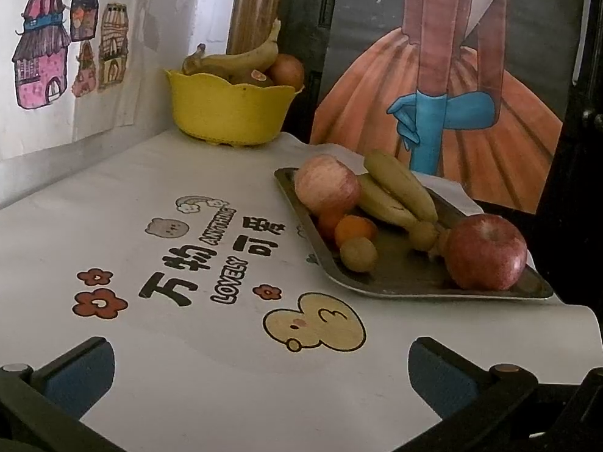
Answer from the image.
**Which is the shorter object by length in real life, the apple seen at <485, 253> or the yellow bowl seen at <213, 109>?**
the apple

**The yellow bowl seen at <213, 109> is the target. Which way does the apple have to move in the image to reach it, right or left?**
left

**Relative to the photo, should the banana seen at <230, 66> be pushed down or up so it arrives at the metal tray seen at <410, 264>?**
down

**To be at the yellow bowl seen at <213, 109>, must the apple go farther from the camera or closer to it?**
farther

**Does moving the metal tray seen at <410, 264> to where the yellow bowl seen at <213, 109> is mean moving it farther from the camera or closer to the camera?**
farther

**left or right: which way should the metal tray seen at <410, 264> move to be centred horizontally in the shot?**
left

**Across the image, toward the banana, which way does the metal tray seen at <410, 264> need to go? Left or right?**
left

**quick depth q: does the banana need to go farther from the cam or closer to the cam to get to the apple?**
closer

